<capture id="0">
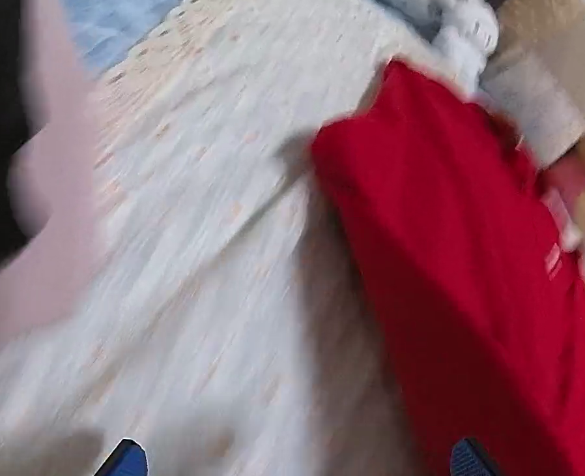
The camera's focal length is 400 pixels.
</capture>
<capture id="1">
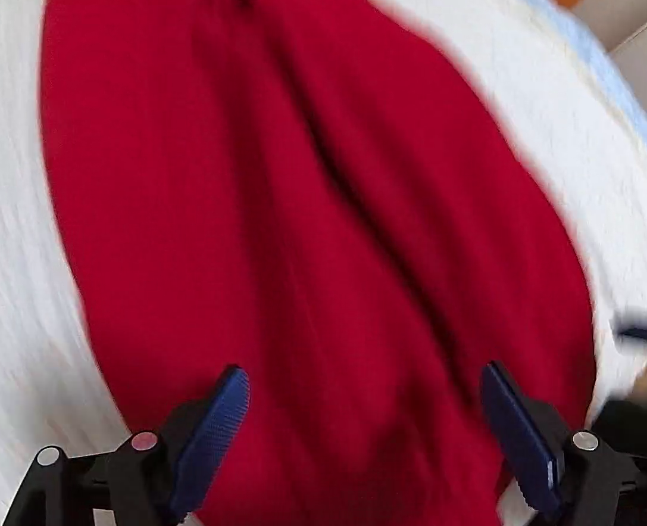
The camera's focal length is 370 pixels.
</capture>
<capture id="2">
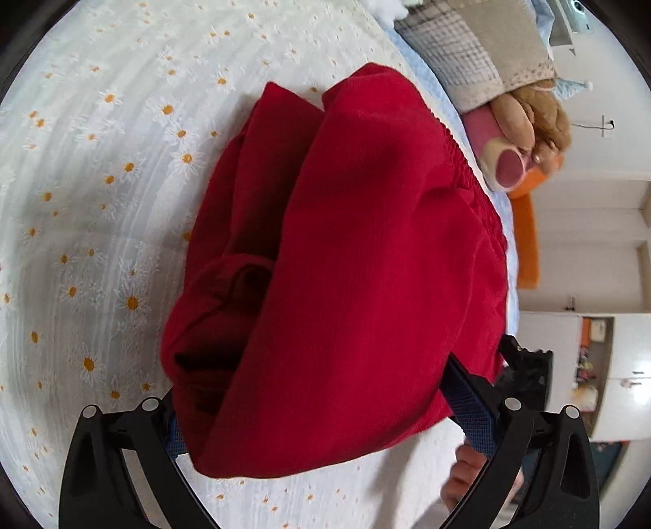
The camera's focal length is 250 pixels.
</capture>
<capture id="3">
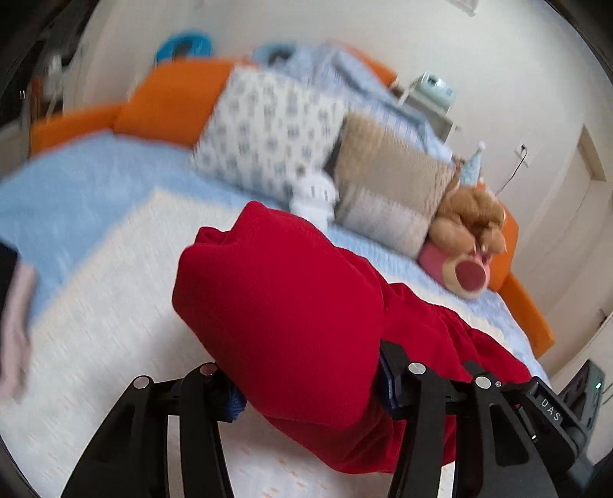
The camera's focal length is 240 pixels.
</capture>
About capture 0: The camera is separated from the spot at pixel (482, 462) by 8.2 centimeters.
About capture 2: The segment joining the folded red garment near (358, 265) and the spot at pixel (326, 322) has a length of 1.8 centimeters.
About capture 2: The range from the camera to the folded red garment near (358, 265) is 7.0 centimeters.
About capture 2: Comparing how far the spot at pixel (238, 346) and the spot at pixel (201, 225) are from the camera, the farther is the spot at pixel (201, 225).
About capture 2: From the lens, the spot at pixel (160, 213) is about 9.3 centimeters away.
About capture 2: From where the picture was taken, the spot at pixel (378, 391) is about 7.9 centimeters away.
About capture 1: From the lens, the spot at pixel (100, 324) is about 16.4 centimeters away.
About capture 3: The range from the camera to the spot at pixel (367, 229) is 67.8 centimeters.
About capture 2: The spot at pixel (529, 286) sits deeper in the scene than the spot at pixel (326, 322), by 78.8 centimeters.
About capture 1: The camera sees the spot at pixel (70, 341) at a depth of 16.0 centimeters.
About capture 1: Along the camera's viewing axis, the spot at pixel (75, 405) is 14.9 centimeters out.
